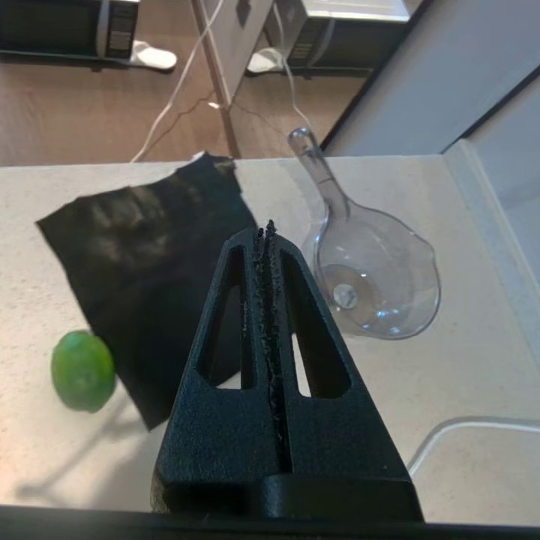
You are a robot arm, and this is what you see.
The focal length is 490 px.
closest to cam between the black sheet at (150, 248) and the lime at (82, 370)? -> the lime
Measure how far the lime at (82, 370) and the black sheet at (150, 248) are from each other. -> 17.5 centimeters
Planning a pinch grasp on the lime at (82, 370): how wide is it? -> 6.1 centimeters
